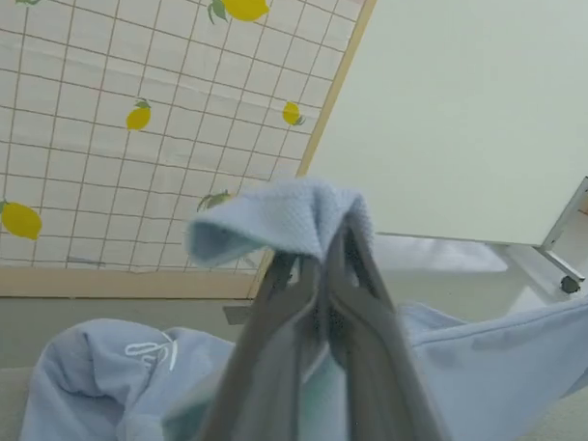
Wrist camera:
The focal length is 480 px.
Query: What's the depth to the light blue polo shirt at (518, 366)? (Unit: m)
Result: Roughly 0.295 m from the viewpoint.
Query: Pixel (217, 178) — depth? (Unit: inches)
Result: About 31.4 in from the camera.
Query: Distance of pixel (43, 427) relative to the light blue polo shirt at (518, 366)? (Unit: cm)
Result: approx 28.2 cm
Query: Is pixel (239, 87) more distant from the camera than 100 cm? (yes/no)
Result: no
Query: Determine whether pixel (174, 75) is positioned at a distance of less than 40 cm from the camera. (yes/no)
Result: no
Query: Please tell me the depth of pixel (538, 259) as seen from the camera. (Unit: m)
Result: Around 1.794 m.
